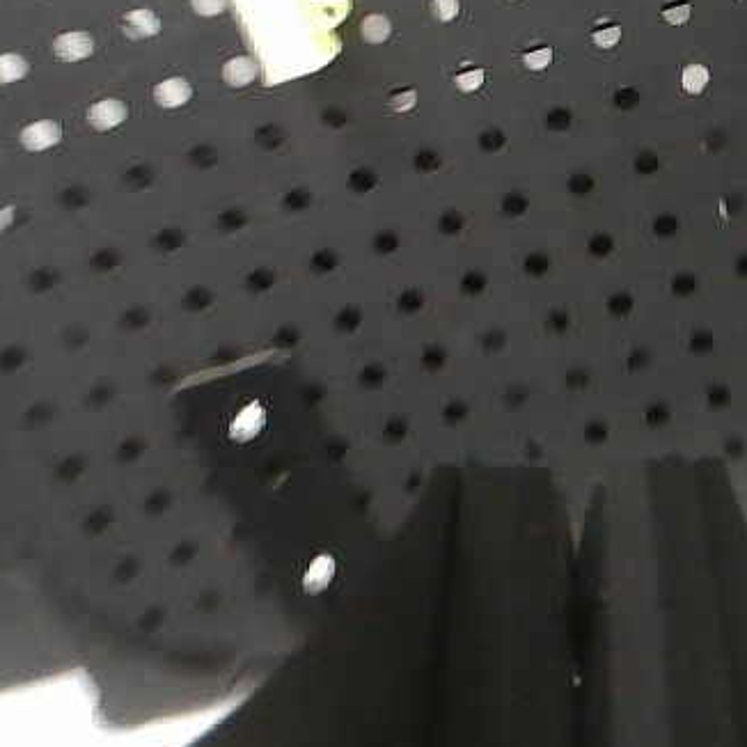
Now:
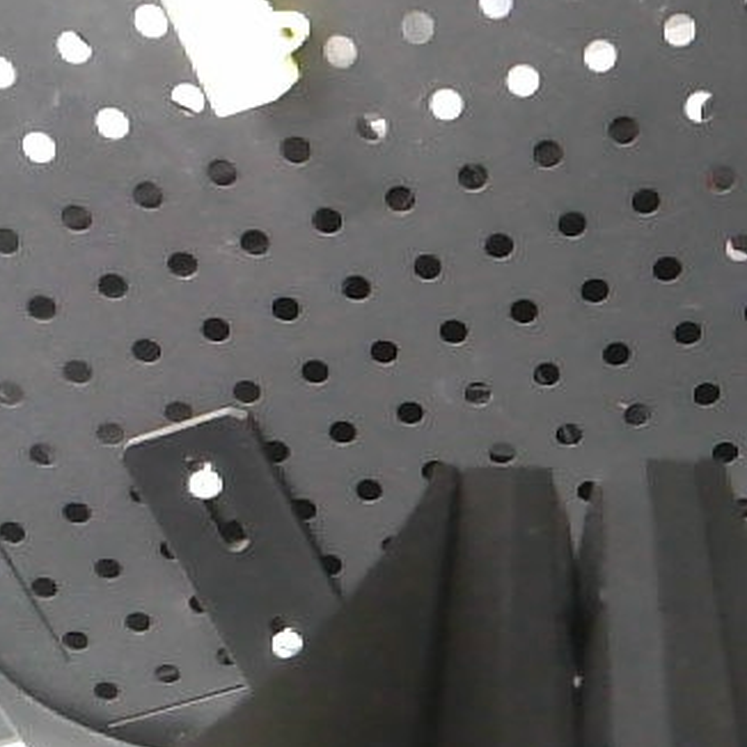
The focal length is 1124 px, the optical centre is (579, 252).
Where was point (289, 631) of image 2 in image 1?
[322, 559]
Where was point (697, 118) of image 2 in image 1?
[692, 89]
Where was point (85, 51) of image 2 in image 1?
[152, 27]
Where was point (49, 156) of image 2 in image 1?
[116, 122]
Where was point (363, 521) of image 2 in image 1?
[390, 461]
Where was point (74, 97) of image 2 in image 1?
[140, 68]
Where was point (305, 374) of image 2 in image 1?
[341, 322]
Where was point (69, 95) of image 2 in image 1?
[136, 66]
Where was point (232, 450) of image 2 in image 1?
[273, 393]
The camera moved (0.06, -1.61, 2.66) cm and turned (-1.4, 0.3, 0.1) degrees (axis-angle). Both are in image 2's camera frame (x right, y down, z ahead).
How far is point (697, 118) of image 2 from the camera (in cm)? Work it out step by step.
Match in image 1: (692, 89)
Lens distortion: small
Without the rotation = (692, 89) rotated by (1.4, -0.3, -0.1) degrees = (686, 61)
Disparity in y = 61 - 118 = -57 px
Pixels from centre = 61 - 252 = -191 px
Depth = (focal length * move down - pixels from centre * move ahead) / disparity = (1124 * (-1.61) - (-191) * 2.66) / (-57) = (-1809.64 - (-508.06)) / (-57) = -1301.58 / (-57) = 22.8 cm
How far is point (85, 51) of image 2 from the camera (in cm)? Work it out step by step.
Match in image 1: (152, 27)
Lens distortion: small
Without the rotation = (152, 27) rotated by (1.4, -0.3, -0.1) degrees = (143, -1)
Disparity in x = 143 - 85 = 58 px
Pixels from centre = 143 - 579 = -436 px
Depth = (focal length * move right - pixels from centre * move ahead) / disparity = (1124 * 0.06 - (-436) * 2.66) / 58 = (67.44 - (-1159.76)) / 58 = 1227.2 / 58 = 21.2 cm
